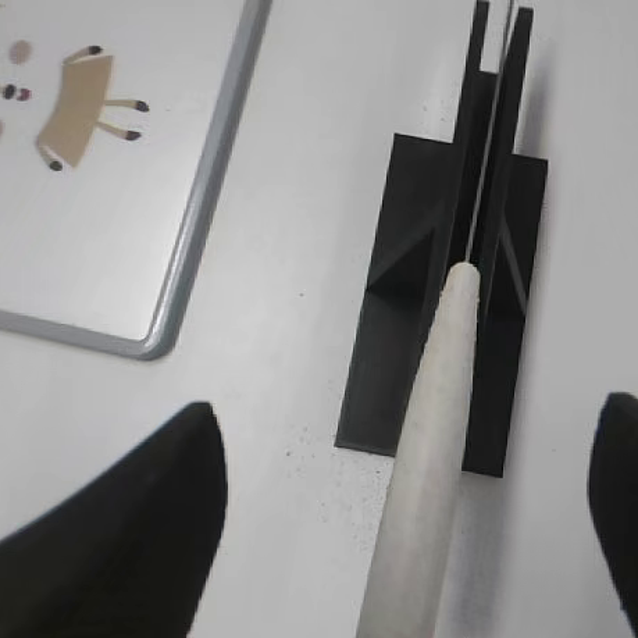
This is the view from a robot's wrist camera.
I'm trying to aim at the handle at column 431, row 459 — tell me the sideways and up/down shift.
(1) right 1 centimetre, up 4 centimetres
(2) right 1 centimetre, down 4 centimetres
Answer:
(2)
